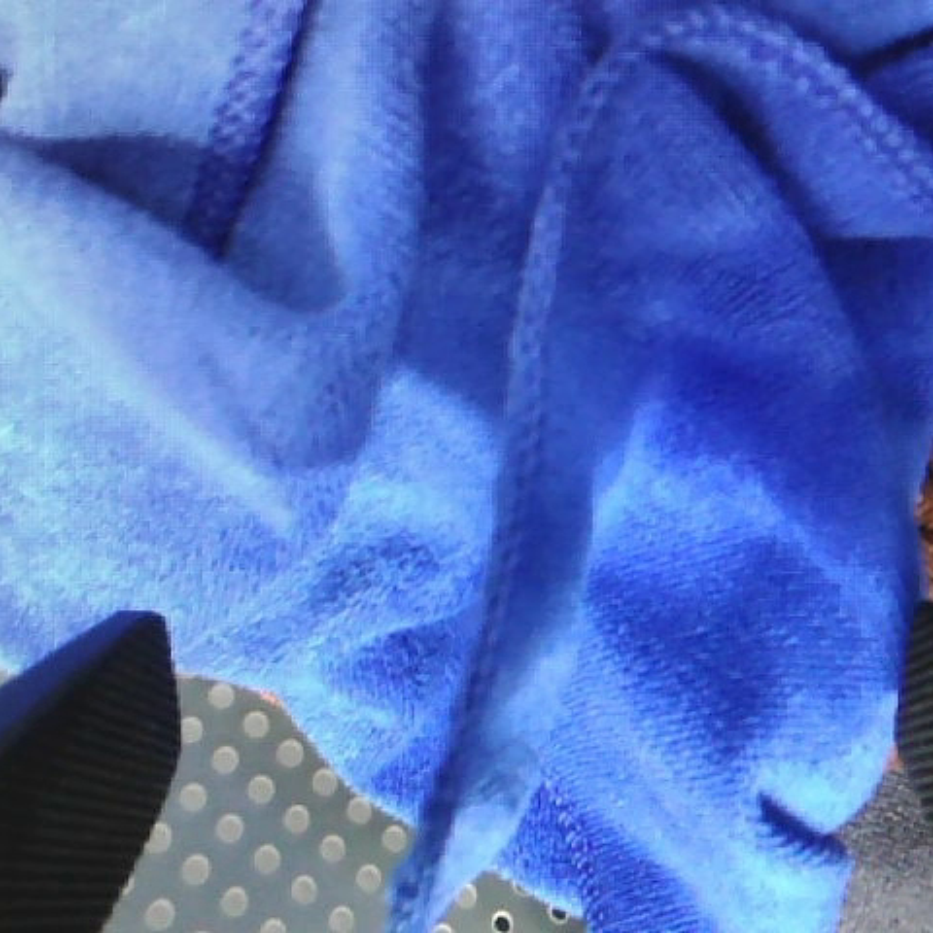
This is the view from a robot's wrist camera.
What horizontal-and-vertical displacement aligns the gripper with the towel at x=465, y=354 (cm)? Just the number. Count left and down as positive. 1.0, -3.3
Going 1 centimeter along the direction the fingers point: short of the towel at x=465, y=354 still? Yes
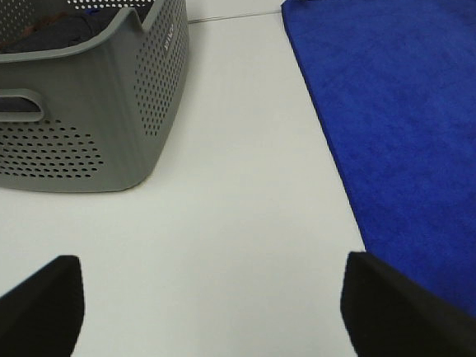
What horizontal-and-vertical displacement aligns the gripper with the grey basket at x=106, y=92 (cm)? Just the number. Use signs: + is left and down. 9.0, -1.2
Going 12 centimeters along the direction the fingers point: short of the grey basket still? Yes
